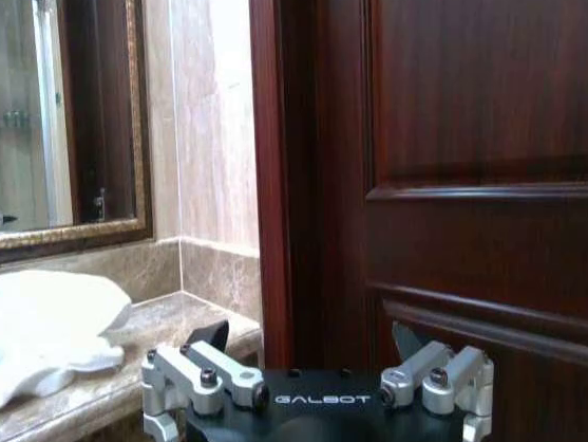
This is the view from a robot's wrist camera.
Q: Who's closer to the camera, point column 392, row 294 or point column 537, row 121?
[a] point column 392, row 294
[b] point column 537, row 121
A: b
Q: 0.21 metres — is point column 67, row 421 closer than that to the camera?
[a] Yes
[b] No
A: b
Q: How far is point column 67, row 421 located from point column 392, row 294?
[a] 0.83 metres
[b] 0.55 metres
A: b
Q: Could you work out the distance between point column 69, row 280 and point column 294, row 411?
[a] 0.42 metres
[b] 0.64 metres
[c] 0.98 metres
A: b
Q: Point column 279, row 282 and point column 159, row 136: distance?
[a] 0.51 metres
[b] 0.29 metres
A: a
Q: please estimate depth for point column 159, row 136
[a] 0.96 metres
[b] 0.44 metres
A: a
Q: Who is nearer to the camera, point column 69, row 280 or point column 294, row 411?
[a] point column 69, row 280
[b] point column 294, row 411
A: b
